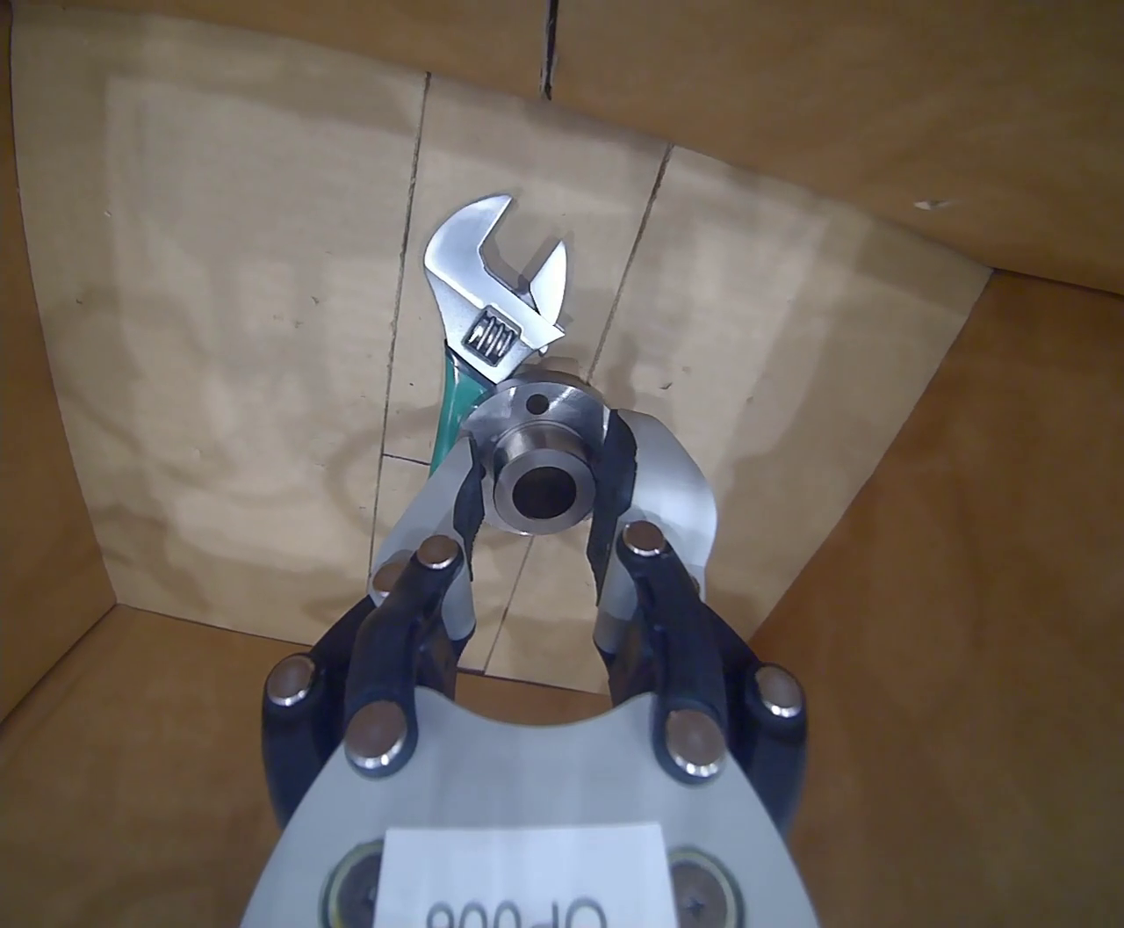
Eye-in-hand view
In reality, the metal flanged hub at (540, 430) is 0.034m wide.
